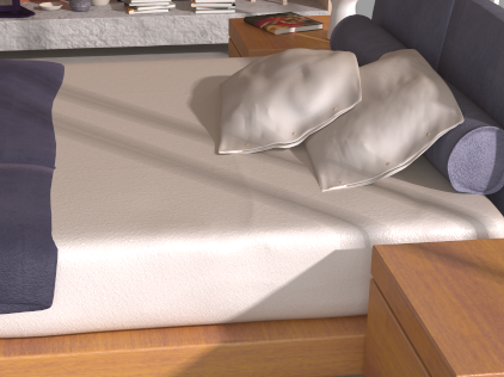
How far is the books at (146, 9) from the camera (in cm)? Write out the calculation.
Opposite edges: (126, 10), (170, 8)
Actual span: about 27.0 cm
Span in the image = sqrt((170 - 126)^2 + (10 - 8)^2) = 44 px
Focal length: about 1060 px
Distance from the camera = focal length * actual span / span in the image = 1060 * 27.0 / 44 = 650.5 cm
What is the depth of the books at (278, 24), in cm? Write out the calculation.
Opposite edges: (243, 19), (321, 27)
Actual span: about 34.9 cm
Span in the image = sqrt((321 - 243)^2 + (27 - 19)^2) = 78 px
Distance from the camera = focal length * actual span / span in the image = 1060 * 34.9 / 78 = 474.3 cm
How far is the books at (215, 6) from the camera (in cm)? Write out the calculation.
Opposite edges: (191, 6), (235, 6)
Actual span: about 27.5 cm
Span in the image = 235 - 191 = 44 px
Distance from the camera = focal length * actual span / span in the image = 1060 * 27.5 / 44 = 662.5 cm
